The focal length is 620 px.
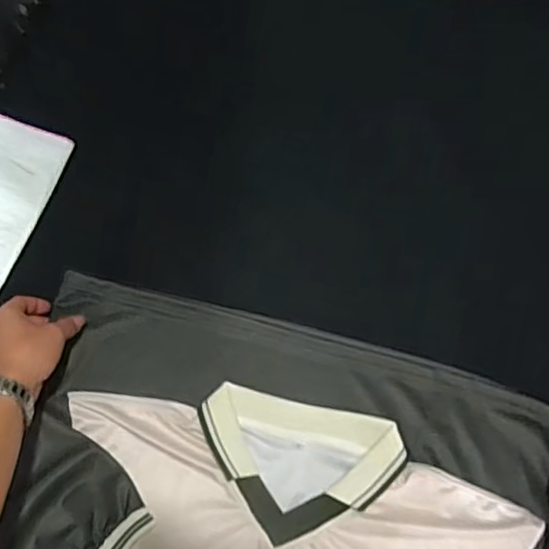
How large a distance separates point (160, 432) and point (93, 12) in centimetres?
56.4

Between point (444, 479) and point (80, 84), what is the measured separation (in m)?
0.648

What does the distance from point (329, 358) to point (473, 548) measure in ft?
0.807

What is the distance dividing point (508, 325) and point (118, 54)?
23.90 inches

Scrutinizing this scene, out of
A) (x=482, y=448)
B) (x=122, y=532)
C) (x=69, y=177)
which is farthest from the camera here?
(x=69, y=177)

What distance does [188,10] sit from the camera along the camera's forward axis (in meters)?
0.922

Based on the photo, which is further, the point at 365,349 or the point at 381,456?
the point at 365,349

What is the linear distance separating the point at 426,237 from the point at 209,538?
19.14 inches

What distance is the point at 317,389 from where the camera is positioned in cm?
68.9

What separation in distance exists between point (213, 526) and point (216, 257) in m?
0.356

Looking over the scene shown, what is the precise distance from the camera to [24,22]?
0.841 m

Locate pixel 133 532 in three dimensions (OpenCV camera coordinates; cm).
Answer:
(-14.3, 26.6, 58.6)

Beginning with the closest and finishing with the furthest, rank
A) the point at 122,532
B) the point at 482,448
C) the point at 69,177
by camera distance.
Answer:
the point at 122,532, the point at 482,448, the point at 69,177

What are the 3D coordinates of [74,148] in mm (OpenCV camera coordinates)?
(-253, -152, 789)

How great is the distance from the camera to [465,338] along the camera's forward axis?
0.819 metres

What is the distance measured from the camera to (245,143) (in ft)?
2.836

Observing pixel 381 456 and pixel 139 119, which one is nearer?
pixel 381 456

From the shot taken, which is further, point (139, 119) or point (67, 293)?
point (139, 119)

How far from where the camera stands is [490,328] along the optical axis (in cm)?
82.1

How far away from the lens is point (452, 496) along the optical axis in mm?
636

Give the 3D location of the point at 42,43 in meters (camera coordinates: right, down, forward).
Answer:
(-0.304, -0.290, 0.834)

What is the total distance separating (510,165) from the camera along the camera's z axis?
878mm

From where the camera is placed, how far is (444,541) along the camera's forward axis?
617 millimetres
